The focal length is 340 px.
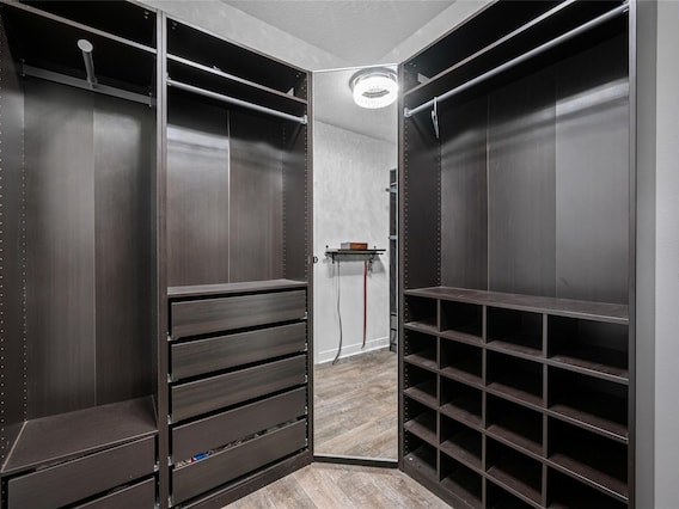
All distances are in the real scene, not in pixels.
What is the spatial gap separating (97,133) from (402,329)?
6.41 ft

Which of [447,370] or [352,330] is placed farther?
[352,330]

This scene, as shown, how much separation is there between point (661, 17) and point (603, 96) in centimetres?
30

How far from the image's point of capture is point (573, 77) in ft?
5.06

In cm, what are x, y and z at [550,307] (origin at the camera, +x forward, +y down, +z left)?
(135, 22, -86)

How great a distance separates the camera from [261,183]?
223 centimetres

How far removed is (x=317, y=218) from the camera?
7.38ft

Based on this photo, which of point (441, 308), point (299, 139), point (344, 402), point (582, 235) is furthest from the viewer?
point (344, 402)

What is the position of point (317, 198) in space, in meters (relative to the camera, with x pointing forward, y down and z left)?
(2.24, -0.36, 0.14)

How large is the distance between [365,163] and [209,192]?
3.27 ft

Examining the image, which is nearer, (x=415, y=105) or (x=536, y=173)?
(x=536, y=173)

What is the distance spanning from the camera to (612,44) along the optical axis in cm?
141

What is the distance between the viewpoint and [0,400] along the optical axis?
4.54 feet

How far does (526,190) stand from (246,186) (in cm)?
161

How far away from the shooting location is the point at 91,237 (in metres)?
1.82

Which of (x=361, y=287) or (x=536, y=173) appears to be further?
(x=361, y=287)

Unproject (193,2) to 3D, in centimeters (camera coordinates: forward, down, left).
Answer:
(215, -156, 90)

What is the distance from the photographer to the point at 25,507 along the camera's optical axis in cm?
138

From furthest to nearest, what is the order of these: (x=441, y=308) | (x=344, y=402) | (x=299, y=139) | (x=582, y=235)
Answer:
1. (x=344, y=402)
2. (x=299, y=139)
3. (x=441, y=308)
4. (x=582, y=235)

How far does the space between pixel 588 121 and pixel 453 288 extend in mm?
1065

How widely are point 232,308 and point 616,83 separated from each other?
6.70ft

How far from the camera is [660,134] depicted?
48.5 inches

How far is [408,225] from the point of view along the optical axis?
2005mm
